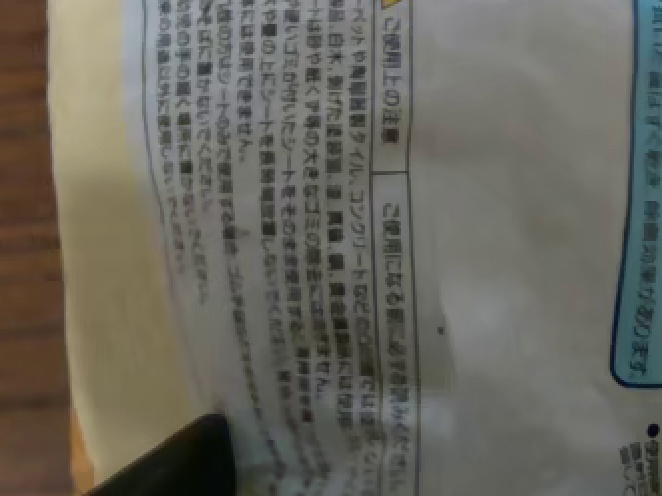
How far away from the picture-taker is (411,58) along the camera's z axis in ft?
0.270

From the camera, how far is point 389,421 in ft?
0.274

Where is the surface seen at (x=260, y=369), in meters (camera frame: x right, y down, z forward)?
(-0.009, 0.015, 0.085)

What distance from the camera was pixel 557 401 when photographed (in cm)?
8.2

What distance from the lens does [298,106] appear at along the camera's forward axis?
0.083 m

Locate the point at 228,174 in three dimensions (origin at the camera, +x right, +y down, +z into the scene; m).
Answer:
(-0.012, -0.009, 0.084)

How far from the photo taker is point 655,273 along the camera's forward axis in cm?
8.2

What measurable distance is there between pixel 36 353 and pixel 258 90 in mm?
66

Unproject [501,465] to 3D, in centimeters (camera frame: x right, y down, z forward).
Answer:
(2.2, 2.8, 8.3)

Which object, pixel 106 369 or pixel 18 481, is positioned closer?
pixel 106 369

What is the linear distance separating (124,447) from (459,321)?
48mm

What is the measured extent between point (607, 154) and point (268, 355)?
5.2 cm

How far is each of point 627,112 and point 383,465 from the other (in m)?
0.057

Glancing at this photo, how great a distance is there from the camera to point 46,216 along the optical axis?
0.119 meters

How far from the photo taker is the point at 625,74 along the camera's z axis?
0.266 ft

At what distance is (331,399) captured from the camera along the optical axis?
84 millimetres

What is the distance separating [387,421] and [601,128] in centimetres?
4.8

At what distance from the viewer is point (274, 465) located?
0.088m

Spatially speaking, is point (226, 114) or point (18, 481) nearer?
point (226, 114)
